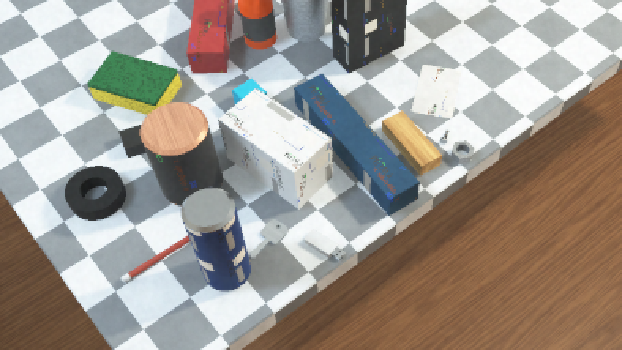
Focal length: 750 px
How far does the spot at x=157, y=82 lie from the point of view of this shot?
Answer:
979 mm
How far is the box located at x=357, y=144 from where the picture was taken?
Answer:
896 mm
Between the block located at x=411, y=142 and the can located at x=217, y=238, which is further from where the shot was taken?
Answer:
the block
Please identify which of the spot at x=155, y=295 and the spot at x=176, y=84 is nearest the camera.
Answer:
the spot at x=155, y=295
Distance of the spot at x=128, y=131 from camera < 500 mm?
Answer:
no
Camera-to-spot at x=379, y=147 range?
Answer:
891 mm
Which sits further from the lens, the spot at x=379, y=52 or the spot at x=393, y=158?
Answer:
the spot at x=379, y=52
